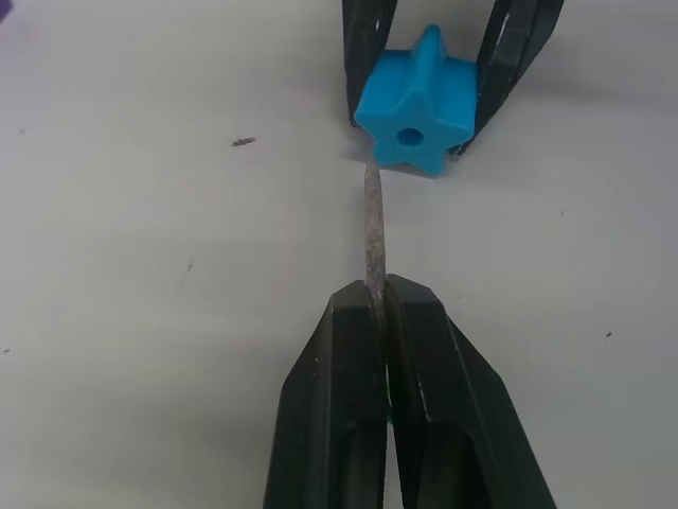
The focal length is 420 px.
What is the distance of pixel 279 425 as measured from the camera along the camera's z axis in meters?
0.06

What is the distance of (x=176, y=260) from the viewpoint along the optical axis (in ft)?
0.42

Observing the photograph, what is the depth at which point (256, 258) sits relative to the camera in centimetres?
12.8

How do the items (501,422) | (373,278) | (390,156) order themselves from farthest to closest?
(390,156)
(373,278)
(501,422)

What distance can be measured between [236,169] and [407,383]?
10.3 centimetres

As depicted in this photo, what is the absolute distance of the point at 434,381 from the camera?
0.06 m

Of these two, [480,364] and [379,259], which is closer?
[480,364]

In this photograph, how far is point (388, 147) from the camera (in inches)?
5.00

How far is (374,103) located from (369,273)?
0.170ft

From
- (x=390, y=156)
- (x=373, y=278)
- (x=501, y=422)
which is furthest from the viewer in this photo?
(x=390, y=156)

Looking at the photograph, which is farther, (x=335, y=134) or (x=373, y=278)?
(x=335, y=134)

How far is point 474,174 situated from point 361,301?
0.264ft

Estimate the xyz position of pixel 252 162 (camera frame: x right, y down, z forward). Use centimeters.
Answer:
(-2.9, -3.1, 14.4)

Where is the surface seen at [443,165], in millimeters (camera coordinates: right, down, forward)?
(35, -29, 141)

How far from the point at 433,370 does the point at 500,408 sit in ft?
0.04

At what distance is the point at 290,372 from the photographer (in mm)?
70

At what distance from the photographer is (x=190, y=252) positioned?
0.427ft

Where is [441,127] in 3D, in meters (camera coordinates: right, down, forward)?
(0.029, -0.035, 0.117)

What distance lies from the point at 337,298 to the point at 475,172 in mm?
82

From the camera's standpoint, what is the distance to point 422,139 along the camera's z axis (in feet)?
0.40

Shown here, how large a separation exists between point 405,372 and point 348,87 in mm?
95

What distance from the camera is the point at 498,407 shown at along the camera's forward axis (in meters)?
0.06

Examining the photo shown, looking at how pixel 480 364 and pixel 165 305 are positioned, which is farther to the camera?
pixel 165 305
